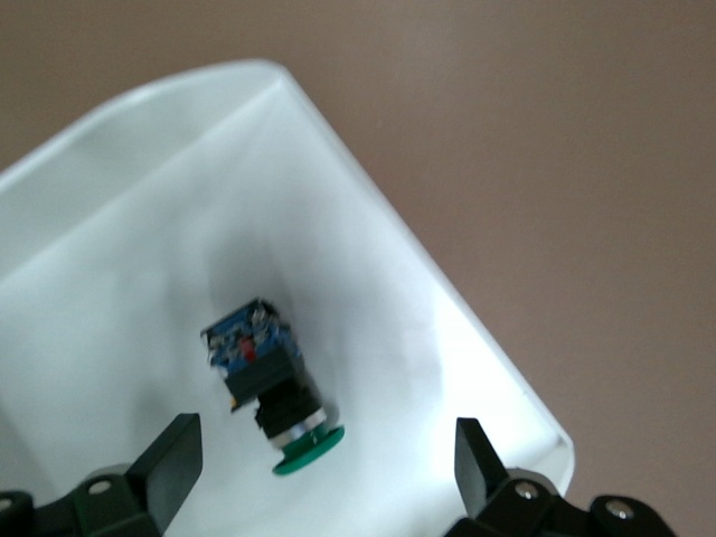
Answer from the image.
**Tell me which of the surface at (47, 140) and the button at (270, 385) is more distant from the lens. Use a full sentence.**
Of the surface at (47, 140) and the button at (270, 385), the one with the larger depth is the surface at (47, 140).

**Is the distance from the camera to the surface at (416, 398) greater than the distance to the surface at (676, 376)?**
No.

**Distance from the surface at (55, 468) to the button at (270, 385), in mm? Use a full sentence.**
Measured point to point, the button at (270, 385) and the surface at (55, 468) are 131 millimeters apart.

